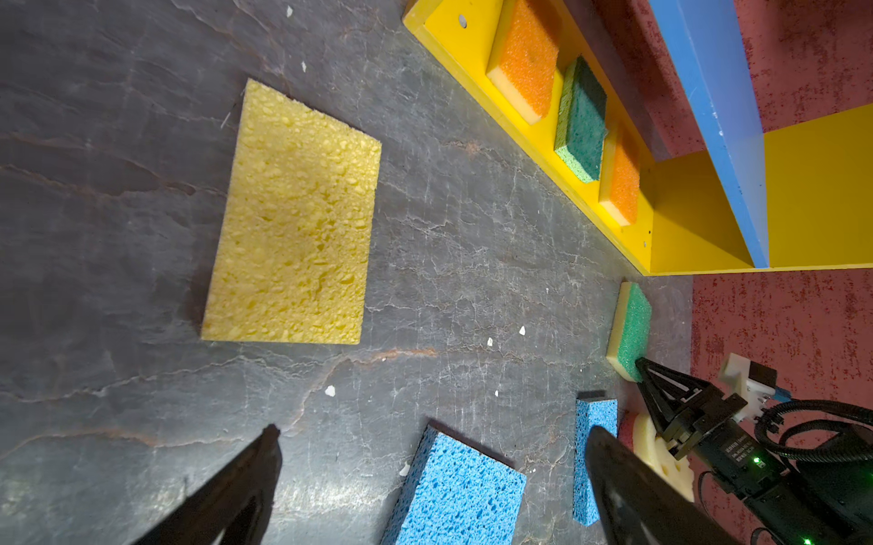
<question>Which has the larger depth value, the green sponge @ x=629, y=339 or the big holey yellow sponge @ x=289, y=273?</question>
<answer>The green sponge is further.</answer>
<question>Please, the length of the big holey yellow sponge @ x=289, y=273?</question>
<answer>I'd guess 4.7 inches.</answer>
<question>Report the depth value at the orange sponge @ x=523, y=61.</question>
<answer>It's roughly 10.6 inches from the lens.</answer>
